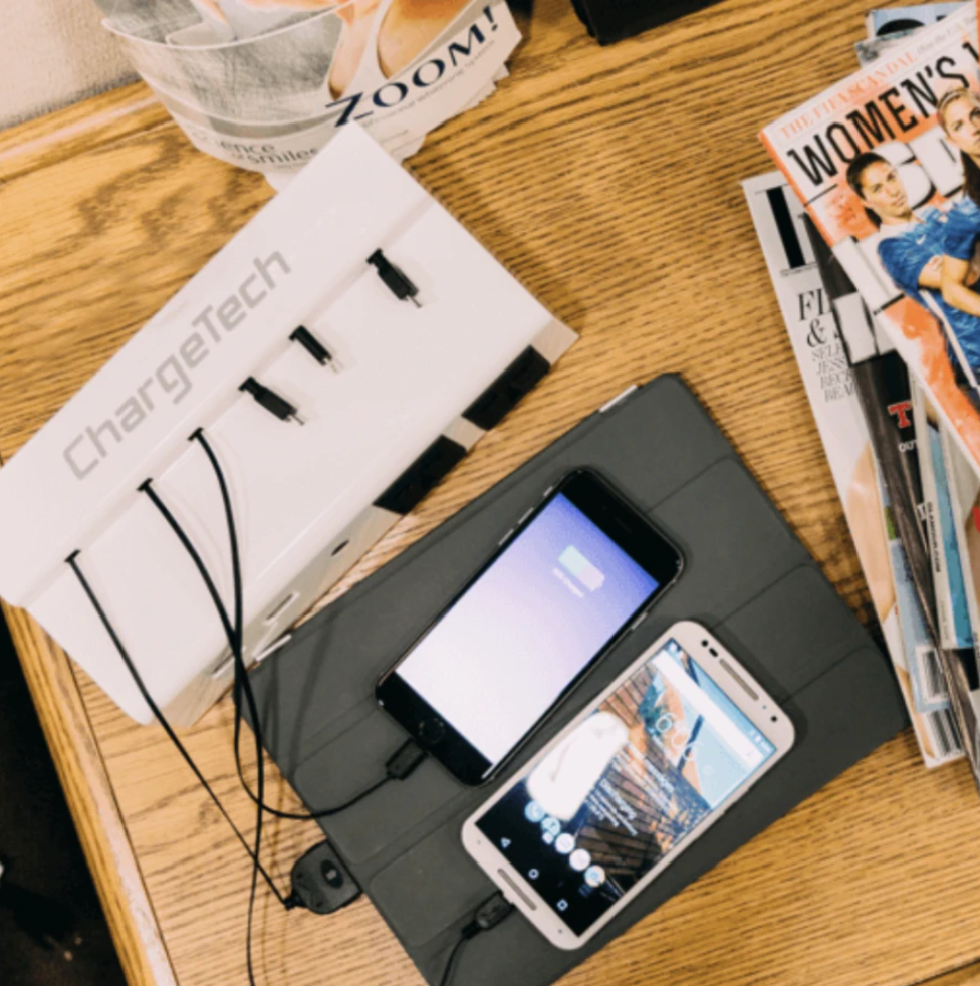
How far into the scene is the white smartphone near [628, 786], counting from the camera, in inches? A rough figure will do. approx. 24 inches
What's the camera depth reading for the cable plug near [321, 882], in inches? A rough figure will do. approx. 24 inches
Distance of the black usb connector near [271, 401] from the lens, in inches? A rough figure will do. approx. 22 inches
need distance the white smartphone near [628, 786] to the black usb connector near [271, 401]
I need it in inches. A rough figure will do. approx. 9 inches
